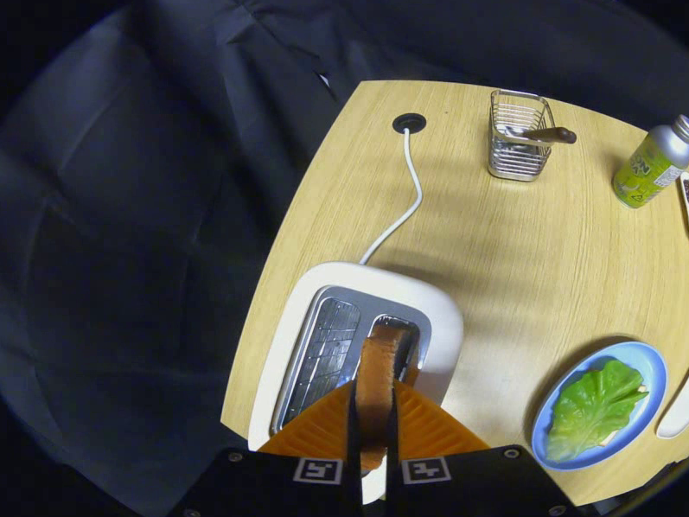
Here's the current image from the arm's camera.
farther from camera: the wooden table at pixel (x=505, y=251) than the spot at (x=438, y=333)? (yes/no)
Yes
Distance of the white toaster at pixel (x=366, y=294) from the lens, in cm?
19.2cm
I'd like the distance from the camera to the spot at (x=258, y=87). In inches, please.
23.8in
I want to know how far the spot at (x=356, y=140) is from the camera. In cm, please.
45.9cm
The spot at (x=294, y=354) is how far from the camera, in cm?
20.3cm
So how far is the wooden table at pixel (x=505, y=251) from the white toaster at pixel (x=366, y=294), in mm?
222mm
